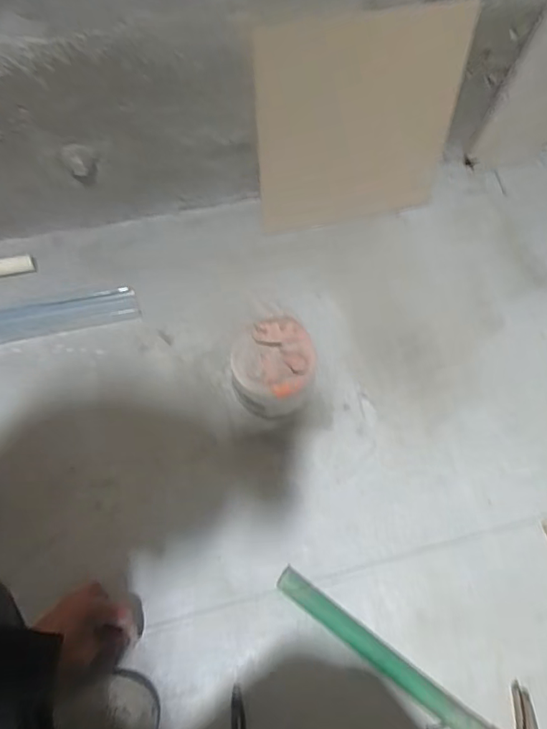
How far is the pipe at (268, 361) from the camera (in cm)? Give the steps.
Endpoints: (272, 317), (272, 419)
Physical span ≈ 13.7 cm
Apparent span = 419 - 317 = 102 px
Focal length ≈ 500 px
Distance from the camera = focal length · physical span / apparent span = 500 · 13.7 / 102 = 67.2 cm
